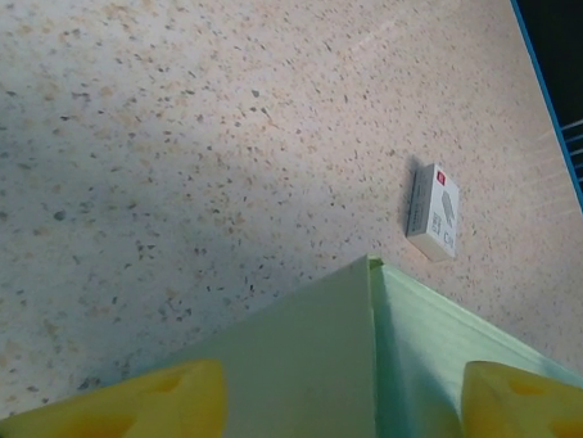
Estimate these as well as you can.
Would the hand remain short of the small white tag following a 40 cm forward move along its axis? Answer in JSON. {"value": false}
Lateral offset direction of the small white tag relative to the TCP: left or right? Answer in JSON. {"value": "right"}
I need the offset from my fingertips to the paper box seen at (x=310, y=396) along my own left/right, up/down and forward/back axes. Give it in cm. Answer in JSON. Positive means right and down and forward. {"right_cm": -0.6, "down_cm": 0.5, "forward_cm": 0.2}
